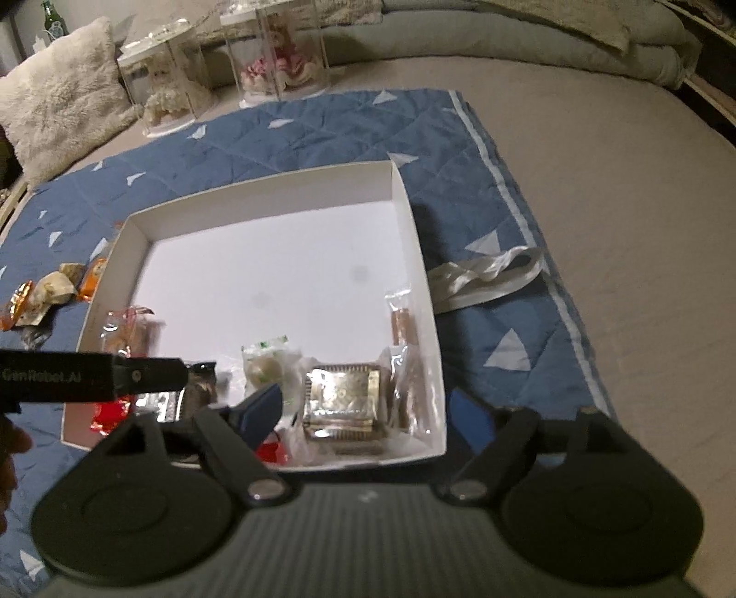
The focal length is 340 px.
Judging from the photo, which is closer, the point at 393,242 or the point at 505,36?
the point at 393,242

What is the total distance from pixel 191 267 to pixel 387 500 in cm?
35.6

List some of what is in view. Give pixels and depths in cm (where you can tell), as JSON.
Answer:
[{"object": "fluffy pillow", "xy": [59, 97]}, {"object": "gold pack", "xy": [342, 402], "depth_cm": 21.9}, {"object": "white ribbon", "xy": [488, 273], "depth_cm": 29.1}]

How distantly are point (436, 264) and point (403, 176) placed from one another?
14.1cm

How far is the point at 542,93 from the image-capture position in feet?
1.798

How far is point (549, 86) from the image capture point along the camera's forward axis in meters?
0.571

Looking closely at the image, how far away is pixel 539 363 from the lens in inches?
9.80

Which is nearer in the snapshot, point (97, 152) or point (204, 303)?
point (204, 303)

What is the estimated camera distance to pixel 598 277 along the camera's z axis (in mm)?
304

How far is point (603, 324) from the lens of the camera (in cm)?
27.7

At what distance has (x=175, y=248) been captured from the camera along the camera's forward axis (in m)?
0.358

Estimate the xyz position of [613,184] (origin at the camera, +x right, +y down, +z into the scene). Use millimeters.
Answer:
(364, -190, 384)

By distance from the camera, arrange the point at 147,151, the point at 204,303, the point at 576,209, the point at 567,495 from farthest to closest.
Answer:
the point at 147,151 > the point at 576,209 > the point at 204,303 > the point at 567,495

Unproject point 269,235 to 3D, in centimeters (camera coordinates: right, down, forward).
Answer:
(-10.6, -8.2, 34.9)

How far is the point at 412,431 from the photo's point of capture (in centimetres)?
22.6

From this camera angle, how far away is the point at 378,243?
1.085 ft

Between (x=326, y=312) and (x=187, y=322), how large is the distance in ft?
0.464

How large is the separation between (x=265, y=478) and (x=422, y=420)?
182 mm
